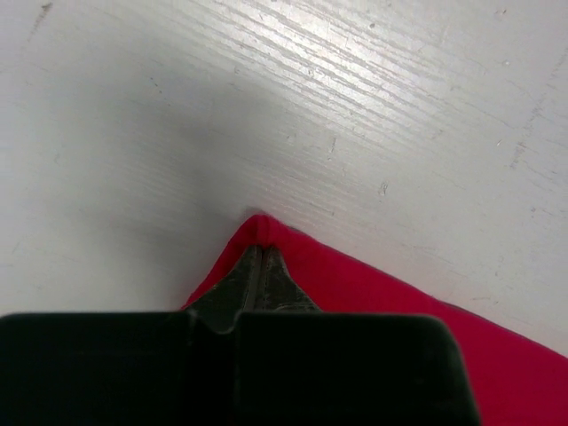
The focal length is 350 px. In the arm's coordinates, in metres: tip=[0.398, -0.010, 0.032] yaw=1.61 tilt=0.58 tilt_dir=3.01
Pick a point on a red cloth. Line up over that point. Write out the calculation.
Red cloth: pixel (517, 376)
Going straight down, the gripper lands at: (262, 243)
Gap right in the image ≈ 0.151 m
Gap up in the image ≈ -0.093 m
Image right, in the arm's axes = (cos(yaw), sin(yaw)) = (cos(1.61), sin(1.61)) = (-0.039, 0.999)
Image up, in the arm's axes = (-sin(yaw), cos(yaw)) = (-0.999, -0.039)
Move = gap right × image right + gap up × image up = 0.151 × (-0.039, 0.999) + (-0.093) × (-0.999, -0.039) = (0.087, 0.154) m
Target = tip + move = (0.398, -0.010) + (0.087, 0.154) = (0.485, 0.144) m
Distance to move = √(0.087² + 0.154²) = 0.177 m
Lined up already (within 0.02 m)? 0.177 ≥ 0.02, so no
